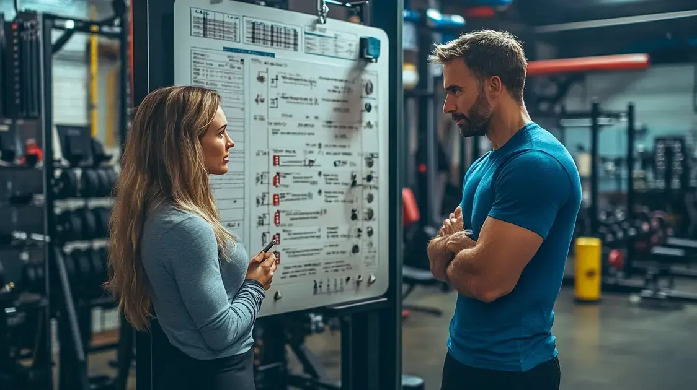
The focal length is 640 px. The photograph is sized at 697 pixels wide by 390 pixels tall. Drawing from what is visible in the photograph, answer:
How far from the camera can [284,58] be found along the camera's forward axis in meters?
2.01

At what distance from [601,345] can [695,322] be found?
1309 millimetres

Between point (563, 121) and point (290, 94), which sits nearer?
point (290, 94)

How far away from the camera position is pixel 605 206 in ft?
36.0

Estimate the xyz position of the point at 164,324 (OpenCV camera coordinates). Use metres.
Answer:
(-0.43, 0.30, 1.49)

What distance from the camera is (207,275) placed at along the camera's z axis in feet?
4.57

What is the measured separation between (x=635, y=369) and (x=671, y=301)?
2.49m

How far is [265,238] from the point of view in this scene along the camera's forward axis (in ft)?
6.54

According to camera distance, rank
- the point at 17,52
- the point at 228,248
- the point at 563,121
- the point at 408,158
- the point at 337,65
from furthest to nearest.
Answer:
the point at 563,121, the point at 408,158, the point at 17,52, the point at 337,65, the point at 228,248

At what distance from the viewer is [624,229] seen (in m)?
7.25

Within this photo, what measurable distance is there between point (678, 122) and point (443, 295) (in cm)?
665

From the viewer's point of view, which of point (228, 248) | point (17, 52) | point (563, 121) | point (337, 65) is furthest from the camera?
point (563, 121)

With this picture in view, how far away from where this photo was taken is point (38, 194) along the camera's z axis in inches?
146

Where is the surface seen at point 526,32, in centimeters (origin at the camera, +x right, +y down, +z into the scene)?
(226, -207, 819)

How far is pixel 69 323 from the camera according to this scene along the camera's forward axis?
3500 mm

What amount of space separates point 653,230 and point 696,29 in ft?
7.67

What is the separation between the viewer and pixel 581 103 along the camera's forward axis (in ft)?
38.8

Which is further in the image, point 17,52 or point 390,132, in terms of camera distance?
point 17,52

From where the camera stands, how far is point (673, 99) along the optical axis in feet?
36.3

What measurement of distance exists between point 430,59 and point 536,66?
242 inches

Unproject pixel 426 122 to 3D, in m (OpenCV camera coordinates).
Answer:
(0.76, -0.71, 6.27)

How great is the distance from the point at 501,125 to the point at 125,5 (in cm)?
317

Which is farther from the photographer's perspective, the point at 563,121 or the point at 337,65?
the point at 563,121
